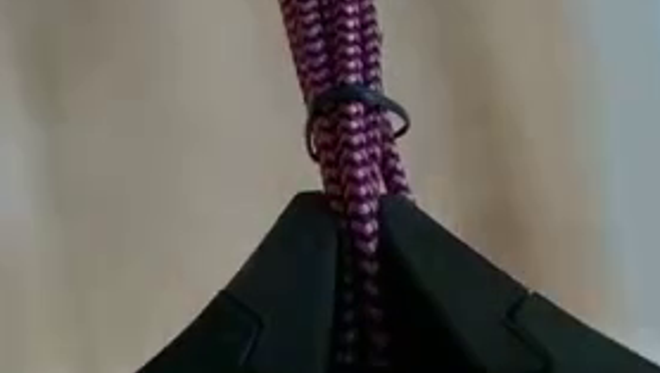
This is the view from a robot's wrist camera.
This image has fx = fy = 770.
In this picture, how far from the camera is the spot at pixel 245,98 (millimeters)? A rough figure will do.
216 mm
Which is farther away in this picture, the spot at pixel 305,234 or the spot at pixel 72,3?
the spot at pixel 72,3
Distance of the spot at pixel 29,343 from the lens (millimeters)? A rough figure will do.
196 mm
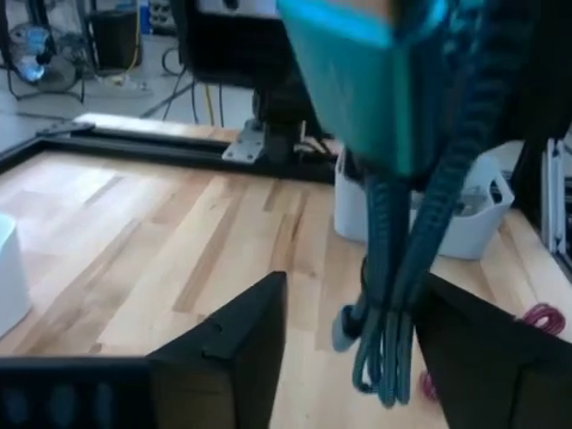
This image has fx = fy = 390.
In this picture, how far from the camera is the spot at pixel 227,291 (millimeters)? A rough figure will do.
376 mm
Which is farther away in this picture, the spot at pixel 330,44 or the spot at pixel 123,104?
the spot at pixel 123,104
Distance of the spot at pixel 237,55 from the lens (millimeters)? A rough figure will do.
153 mm
